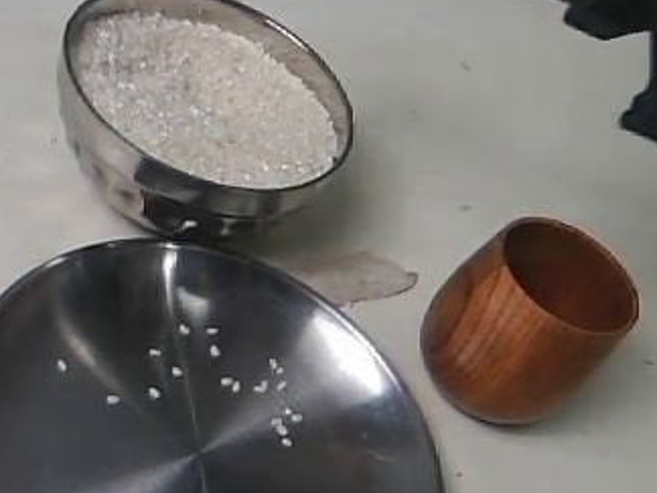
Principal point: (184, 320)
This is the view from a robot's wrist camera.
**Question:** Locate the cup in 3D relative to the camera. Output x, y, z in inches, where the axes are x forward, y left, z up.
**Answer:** (16.6, -5.8, 0.1)

